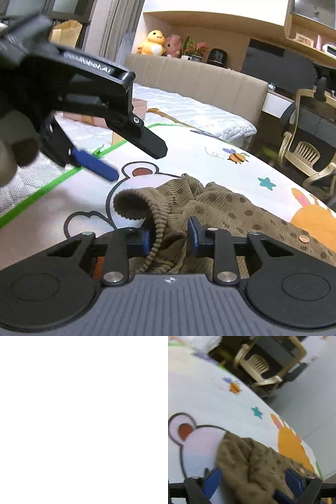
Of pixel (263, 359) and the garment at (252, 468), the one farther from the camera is pixel (263, 359).
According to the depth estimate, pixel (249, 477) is 0.211 meters from the camera.
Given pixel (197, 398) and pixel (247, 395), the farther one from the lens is pixel (247, 395).
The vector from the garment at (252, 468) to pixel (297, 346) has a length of 1.071 meters.
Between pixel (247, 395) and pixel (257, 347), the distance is 0.998 meters.
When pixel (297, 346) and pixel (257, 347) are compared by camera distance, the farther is pixel (257, 347).
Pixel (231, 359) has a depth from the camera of 1.480 meters.
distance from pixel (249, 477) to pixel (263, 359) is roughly 1.178 meters
